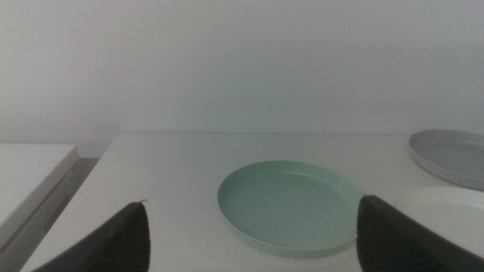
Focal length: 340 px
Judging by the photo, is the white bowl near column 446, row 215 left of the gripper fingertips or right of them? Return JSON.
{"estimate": "right"}
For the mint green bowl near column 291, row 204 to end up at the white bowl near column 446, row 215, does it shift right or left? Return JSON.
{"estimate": "right"}
